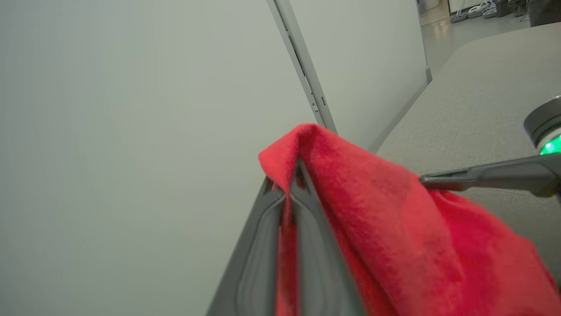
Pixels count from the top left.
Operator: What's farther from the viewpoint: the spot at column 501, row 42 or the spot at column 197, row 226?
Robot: the spot at column 501, row 42
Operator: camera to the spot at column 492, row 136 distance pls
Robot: 0.465 metres
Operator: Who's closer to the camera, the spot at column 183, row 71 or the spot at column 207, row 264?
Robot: the spot at column 183, row 71
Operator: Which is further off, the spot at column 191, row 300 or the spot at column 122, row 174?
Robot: the spot at column 191, row 300
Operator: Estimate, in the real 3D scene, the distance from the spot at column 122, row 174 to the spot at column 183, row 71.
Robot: 0.265 metres
